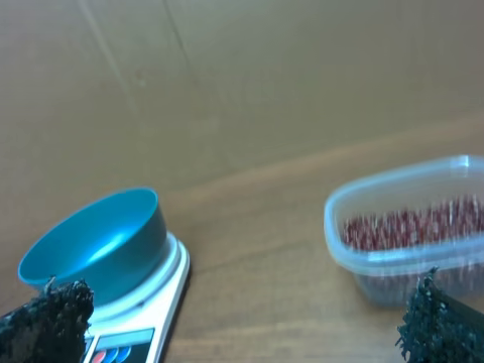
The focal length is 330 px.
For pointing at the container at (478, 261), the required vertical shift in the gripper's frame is down.
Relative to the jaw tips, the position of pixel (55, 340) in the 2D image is lower.
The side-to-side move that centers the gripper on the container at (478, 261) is 16.1 cm right.
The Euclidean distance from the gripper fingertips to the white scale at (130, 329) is 29.3 cm.
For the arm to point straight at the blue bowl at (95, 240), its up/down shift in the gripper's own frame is 18.9 cm down.
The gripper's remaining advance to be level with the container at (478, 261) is 11.6 cm.
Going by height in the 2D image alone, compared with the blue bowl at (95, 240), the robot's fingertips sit lower.
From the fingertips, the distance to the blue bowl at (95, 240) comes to 41.5 cm.
